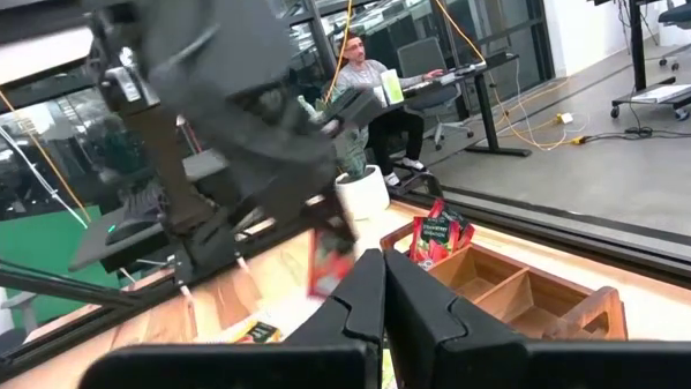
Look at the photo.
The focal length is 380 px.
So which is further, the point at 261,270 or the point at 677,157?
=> The point at 677,157
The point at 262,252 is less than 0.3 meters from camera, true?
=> No
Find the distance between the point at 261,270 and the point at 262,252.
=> 0.08 meters
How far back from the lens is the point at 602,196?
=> 2.01 meters
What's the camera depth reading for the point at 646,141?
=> 2.41 meters
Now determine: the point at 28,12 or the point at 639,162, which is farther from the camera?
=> The point at 28,12
